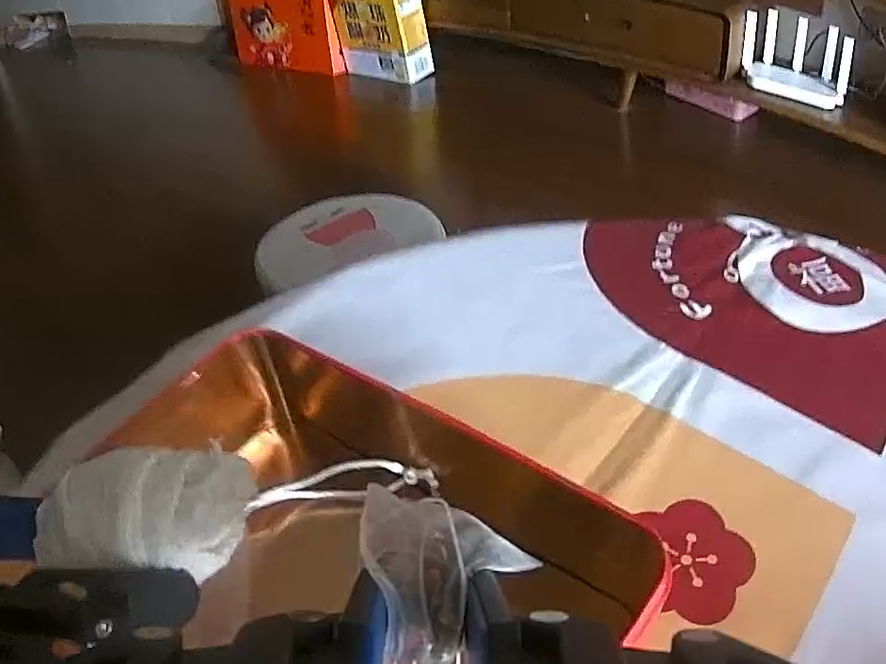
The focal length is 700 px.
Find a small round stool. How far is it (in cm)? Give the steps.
Pixel: (334, 232)
Edges: (255, 262), (423, 206)
Size in the image = sqrt((423 - 255)^2 + (262 - 206)^2) = 177 px
True size: about 26.4 cm
Depth = focal length * true size / size in the image = 700 * 26.4 / 177 = 104.4 cm
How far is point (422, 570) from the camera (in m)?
0.135
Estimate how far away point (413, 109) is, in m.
1.729
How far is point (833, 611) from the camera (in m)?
0.227
